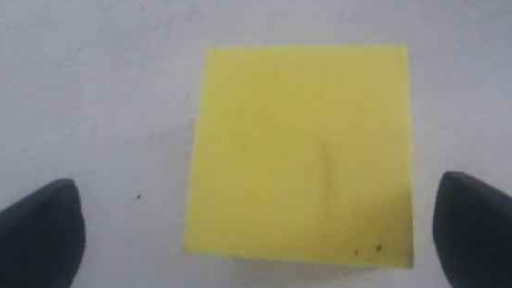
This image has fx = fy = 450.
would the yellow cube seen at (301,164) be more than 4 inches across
no
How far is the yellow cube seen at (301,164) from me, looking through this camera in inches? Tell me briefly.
Depth: 4.7 inches.
